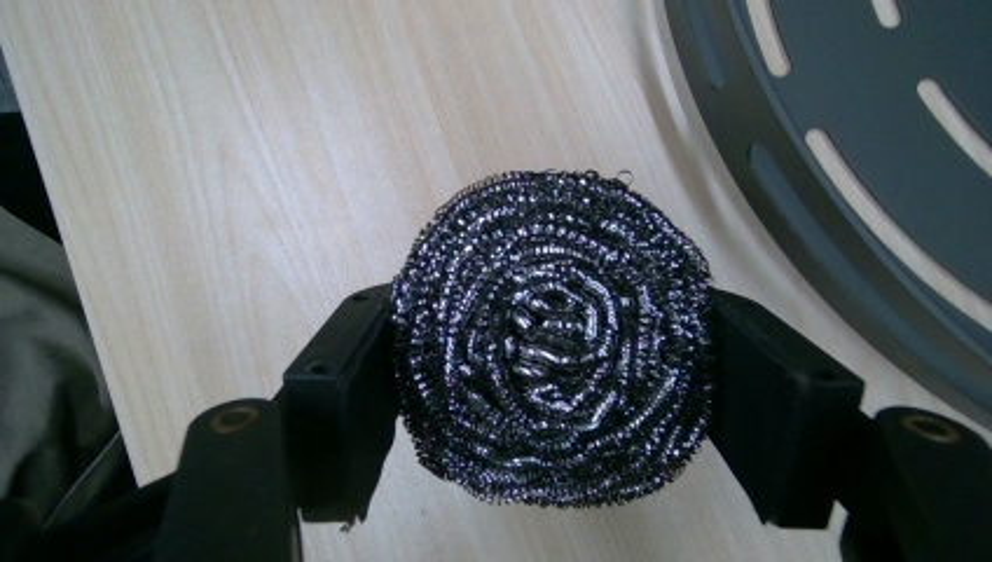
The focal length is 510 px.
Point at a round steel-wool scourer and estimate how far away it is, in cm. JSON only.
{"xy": [553, 289], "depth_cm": 7.7}
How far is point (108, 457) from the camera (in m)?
0.265
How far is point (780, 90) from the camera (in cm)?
17.4
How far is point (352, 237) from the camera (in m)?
0.182
